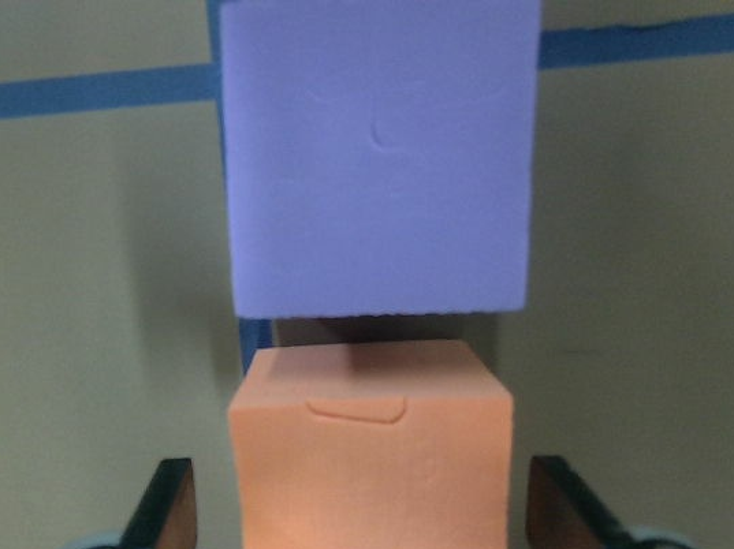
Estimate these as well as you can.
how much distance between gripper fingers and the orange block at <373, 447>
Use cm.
2
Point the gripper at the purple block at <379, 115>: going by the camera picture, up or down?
up
